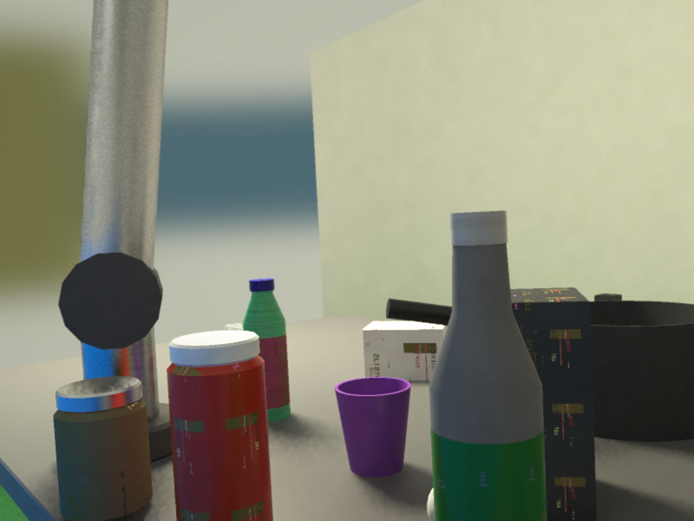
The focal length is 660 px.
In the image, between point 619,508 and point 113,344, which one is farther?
point 113,344

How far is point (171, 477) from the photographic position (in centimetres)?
62.0

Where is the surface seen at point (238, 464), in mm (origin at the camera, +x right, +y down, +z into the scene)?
(-74, 141, 455)

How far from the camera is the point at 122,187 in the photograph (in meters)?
0.659

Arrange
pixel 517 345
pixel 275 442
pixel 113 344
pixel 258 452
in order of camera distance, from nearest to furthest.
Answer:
pixel 517 345 → pixel 258 452 → pixel 113 344 → pixel 275 442

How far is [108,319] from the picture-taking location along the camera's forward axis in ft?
2.119

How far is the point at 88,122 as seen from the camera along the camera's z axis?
67.1cm

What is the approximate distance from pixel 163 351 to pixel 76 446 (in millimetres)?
782

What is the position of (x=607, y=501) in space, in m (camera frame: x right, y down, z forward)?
(0.206, 0.190, 0.521)

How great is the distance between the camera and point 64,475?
0.522 metres

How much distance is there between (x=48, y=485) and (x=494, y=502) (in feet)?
1.504

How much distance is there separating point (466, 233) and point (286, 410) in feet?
1.674

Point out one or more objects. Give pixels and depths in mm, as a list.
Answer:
- bottle (271, 345): 778 mm
- box (402, 349): 944 mm
- jar (102, 449): 516 mm

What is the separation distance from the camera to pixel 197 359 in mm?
449

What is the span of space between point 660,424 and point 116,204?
578mm

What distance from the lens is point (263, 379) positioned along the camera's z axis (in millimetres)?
477

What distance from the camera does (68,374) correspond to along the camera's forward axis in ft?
3.633

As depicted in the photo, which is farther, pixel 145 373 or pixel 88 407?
pixel 145 373
